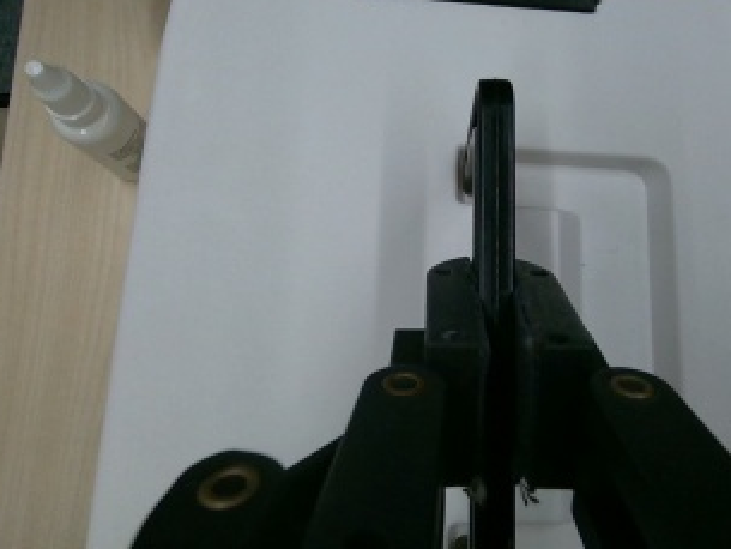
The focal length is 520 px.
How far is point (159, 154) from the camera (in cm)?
14.0
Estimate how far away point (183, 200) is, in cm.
13.9
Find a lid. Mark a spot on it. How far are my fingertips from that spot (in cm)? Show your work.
Where the fingertips would meet: pixel (474, 301), depth ≈ 11.2 cm
Lid: pixel (58, 89), depth ≈ 20.7 cm
Forward = object depth - fingertip depth = 20.7 - 11.2 = 9.5 cm
Right of the fingertips ≈ -15.9 cm
Down from the fingertips ≈ -7.8 cm
Distance = √(forward² + right² + down²) = √(9.5² + (-15.9)² + (-7.8)²) = 20.1 cm
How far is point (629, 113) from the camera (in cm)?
15.5
